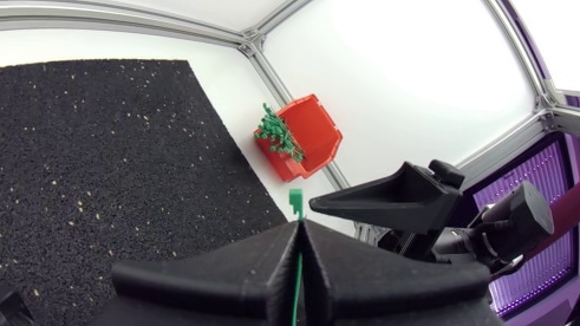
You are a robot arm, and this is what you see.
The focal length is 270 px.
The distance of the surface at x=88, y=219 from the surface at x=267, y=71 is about 0.702 m.
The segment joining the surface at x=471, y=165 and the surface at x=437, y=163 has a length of 0.688 m.
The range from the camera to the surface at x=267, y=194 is 0.495 m.
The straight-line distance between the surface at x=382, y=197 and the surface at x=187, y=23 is 0.556 m.
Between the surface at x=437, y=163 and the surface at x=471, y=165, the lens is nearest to the surface at x=437, y=163.
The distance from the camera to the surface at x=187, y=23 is 0.511 m.
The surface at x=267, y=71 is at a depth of 0.803 m.
